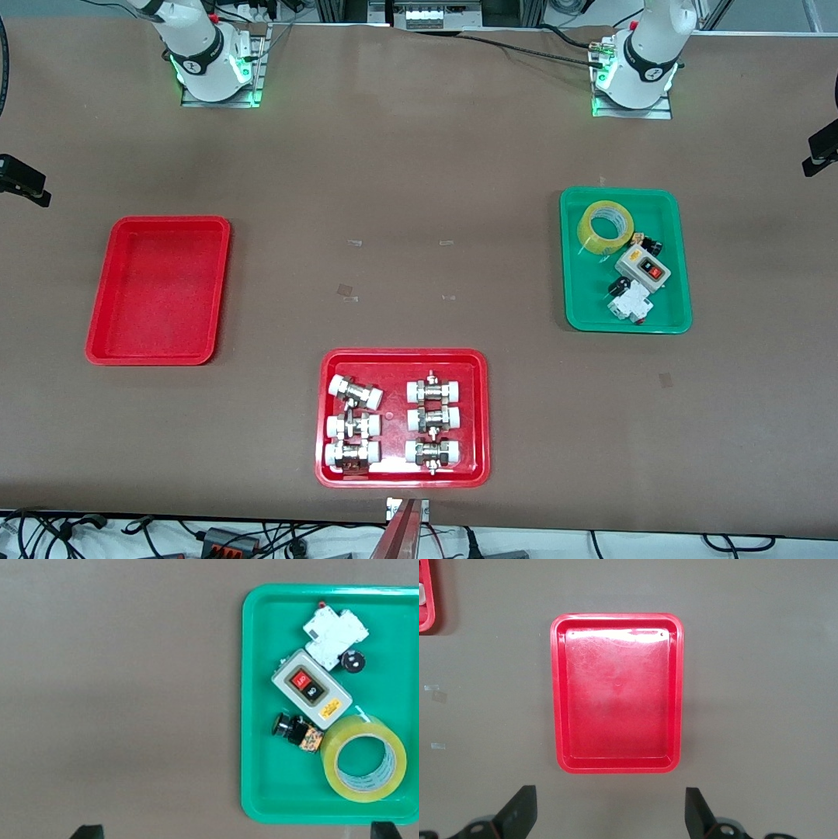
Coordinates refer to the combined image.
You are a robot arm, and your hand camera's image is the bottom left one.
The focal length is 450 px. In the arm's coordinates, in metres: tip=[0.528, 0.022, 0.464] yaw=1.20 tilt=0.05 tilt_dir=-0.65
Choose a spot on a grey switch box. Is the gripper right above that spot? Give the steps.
Grey switch box: at (312, 688)
Going straight down, the gripper lands at: (266, 660)
Gap right in the image ≈ 0.060 m
Gap up in the image ≈ -0.031 m
Image right, in the arm's axes = (cos(yaw), sin(yaw)) = (cos(1.20), sin(1.20)) = (0.362, 0.932)
Image up, in the arm's axes = (-sin(yaw), cos(yaw)) = (-0.932, 0.362)
Move = gap right × image right + gap up × image up = 0.060 × (0.362, 0.932) + (-0.031) × (-0.932, 0.362) = (0.051, 0.045) m
New position = tip + move = (0.528, 0.022) + (0.051, 0.045) = (0.579, 0.067) m
Length of the move = √(0.051² + 0.045²) = 0.068 m
Lined up (within 0.02 m)? 0.068 ≥ 0.02, so no
